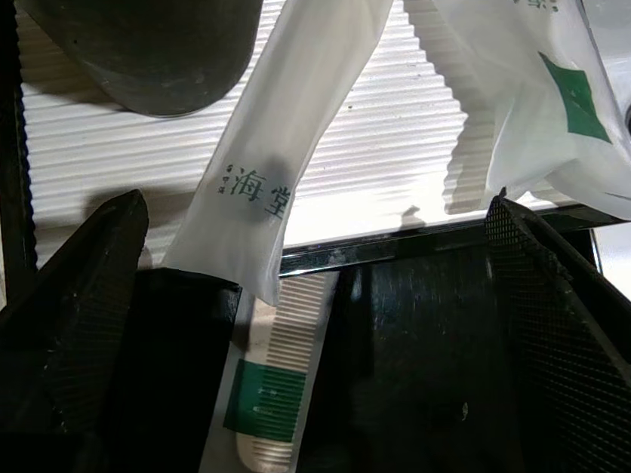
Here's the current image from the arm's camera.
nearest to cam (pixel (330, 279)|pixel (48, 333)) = Pixel (48, 333).
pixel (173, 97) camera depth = 14.0 cm.
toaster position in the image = Not visible.
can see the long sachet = Yes.
